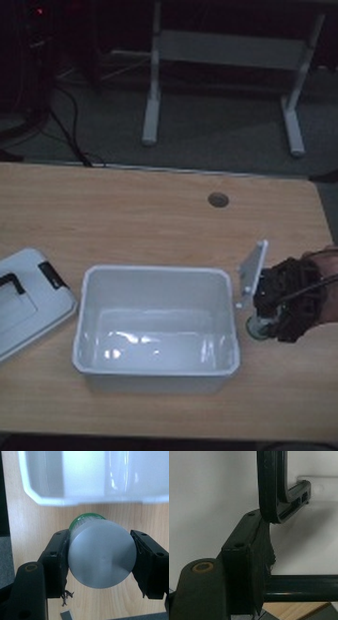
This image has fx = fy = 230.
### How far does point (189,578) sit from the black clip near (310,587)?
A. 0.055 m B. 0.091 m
B

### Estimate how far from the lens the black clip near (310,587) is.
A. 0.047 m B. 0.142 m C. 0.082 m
B

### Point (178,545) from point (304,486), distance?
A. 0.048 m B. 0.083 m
B

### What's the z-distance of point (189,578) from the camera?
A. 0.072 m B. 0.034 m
A

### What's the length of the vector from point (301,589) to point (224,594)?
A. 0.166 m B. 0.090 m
B

